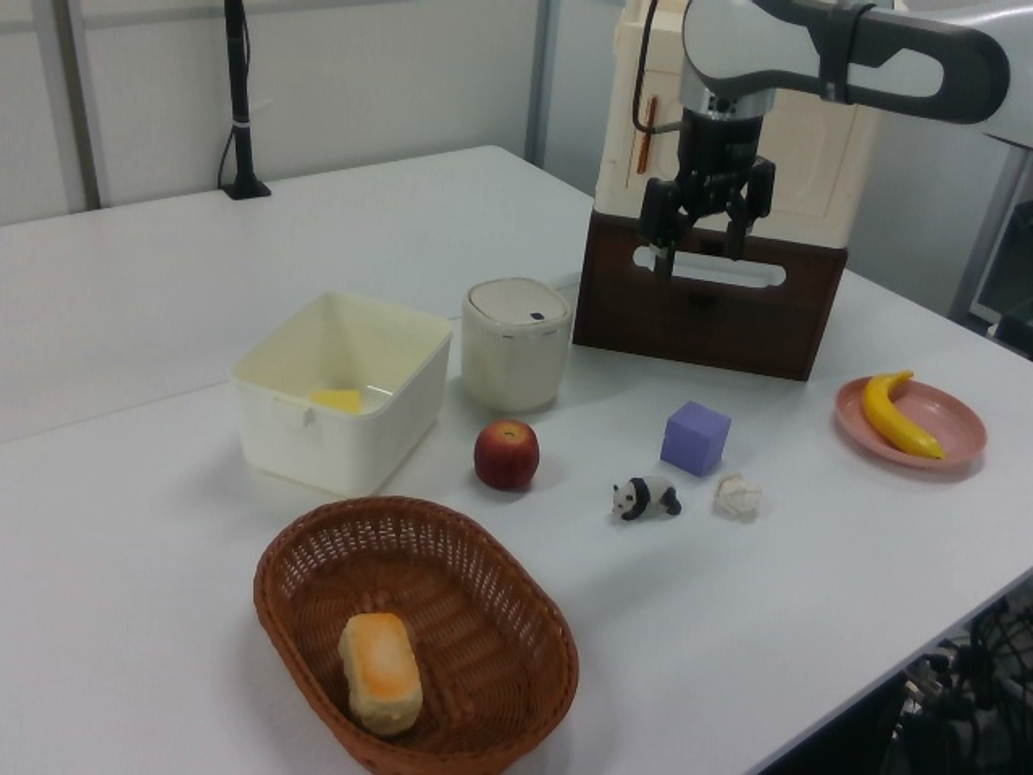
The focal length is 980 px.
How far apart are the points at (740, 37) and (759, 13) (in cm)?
2.1
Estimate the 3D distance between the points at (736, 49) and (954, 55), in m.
0.16
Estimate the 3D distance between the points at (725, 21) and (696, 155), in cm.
20.3
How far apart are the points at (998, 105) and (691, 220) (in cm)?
35.4
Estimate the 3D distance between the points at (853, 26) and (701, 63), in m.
0.12
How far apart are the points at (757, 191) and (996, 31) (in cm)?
38.5
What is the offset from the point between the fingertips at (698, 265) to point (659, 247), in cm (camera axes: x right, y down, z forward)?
-4.6, -1.2, -4.2
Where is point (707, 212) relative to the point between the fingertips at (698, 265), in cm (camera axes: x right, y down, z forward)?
0.0, -4.6, -5.0
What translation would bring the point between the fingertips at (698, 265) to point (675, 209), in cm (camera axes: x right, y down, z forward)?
-3.0, -5.0, -4.3
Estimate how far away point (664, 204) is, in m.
0.93
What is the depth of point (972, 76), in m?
0.62
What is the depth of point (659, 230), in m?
0.94
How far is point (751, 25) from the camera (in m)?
0.71
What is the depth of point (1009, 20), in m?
0.61
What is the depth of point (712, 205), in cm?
96.4
